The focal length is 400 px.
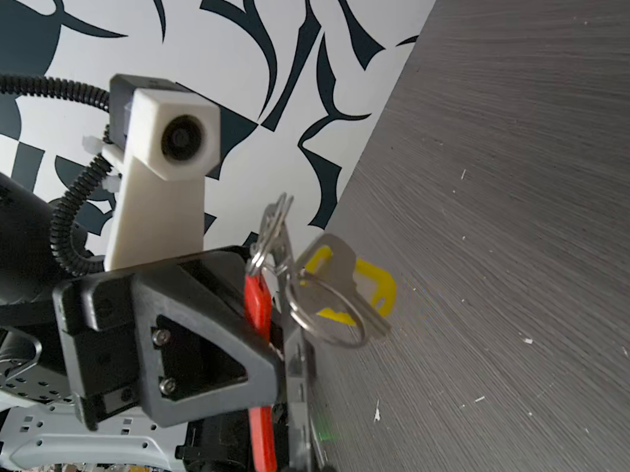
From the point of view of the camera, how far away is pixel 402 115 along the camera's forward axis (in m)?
0.56

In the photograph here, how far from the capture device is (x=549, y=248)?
11.84 inches

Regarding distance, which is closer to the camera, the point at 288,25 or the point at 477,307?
the point at 477,307

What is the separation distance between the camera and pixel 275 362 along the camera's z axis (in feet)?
0.46

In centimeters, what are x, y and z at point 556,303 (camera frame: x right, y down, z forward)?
(16.8, 4.5, 28.2)

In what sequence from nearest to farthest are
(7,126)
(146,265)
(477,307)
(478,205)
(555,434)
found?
(146,265)
(555,434)
(477,307)
(478,205)
(7,126)

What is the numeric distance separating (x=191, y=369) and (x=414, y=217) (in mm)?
340

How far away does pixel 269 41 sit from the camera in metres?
0.61

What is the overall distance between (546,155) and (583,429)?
195 millimetres

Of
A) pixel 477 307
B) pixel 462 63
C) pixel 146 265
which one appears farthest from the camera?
pixel 462 63

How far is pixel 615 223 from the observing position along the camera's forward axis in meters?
0.27

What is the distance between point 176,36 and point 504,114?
453 mm

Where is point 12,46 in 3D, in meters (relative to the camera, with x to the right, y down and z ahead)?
(-0.403, -0.234, 0.537)

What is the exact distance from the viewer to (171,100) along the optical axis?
16.5 centimetres

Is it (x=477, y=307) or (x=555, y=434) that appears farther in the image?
(x=477, y=307)

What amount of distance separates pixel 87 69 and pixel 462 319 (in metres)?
0.57

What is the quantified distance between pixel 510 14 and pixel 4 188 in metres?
0.47

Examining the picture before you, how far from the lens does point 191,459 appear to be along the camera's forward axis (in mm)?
423

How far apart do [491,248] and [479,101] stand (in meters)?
0.16

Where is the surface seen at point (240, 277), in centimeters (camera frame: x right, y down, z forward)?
(-3.6, 1.9, 18.8)

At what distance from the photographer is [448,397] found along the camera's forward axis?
13.21 inches

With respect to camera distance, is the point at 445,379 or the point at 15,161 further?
the point at 15,161

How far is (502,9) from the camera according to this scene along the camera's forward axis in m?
0.45
